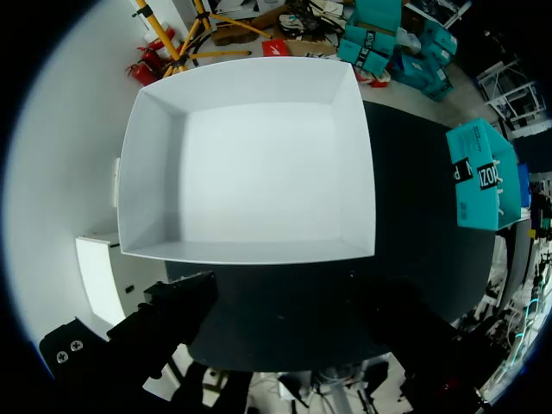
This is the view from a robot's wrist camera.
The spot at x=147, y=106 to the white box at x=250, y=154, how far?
Somewhere around 0.247 meters.
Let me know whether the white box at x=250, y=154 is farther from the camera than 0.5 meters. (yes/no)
no
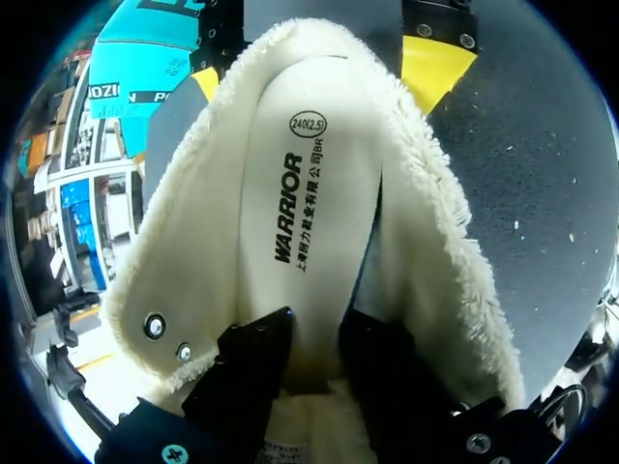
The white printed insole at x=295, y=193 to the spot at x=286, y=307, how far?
Somewhere around 0.056 meters.
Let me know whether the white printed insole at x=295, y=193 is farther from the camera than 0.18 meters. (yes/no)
no
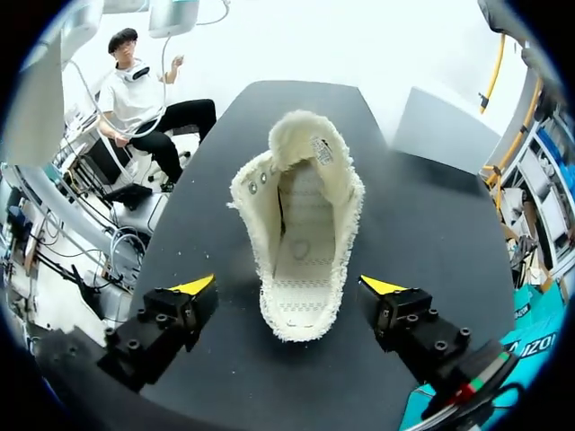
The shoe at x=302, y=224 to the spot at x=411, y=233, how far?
Somewhere around 0.154 meters.
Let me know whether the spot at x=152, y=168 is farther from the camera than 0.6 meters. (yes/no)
yes
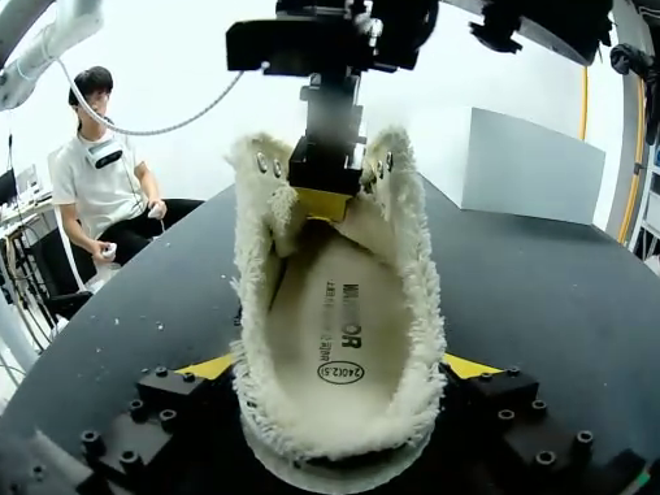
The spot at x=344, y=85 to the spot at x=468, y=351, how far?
Somewhere around 0.152 meters.
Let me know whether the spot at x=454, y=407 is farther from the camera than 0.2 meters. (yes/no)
no
